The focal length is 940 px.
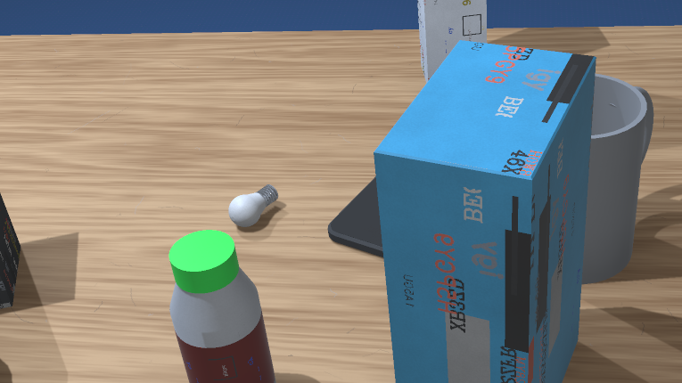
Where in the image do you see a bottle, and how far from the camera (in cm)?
(221, 331), 43.2 cm

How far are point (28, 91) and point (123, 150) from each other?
0.15 metres

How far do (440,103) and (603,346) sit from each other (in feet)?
0.62

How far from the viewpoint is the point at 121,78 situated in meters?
0.80

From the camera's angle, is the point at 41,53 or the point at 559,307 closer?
the point at 559,307

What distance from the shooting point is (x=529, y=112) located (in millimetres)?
370

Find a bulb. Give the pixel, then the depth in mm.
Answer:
[251, 206], 600 mm

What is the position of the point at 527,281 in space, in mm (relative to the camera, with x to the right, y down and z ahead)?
(72, 34, 362)

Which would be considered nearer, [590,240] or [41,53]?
[590,240]

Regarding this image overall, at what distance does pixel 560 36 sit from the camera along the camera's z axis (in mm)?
783

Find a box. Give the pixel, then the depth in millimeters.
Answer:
(487, 232), 357 millimeters

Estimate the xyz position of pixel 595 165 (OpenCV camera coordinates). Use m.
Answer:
(0.132, -0.014, 0.488)

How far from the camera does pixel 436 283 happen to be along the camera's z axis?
1.261 feet

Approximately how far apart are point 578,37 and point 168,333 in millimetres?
433

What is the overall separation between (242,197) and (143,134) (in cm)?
15.3

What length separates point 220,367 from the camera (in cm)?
44.4

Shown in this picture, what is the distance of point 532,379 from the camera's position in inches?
15.85

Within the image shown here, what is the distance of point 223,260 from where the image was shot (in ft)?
1.39

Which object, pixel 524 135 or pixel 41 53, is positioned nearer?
pixel 524 135

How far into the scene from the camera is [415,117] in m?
0.38
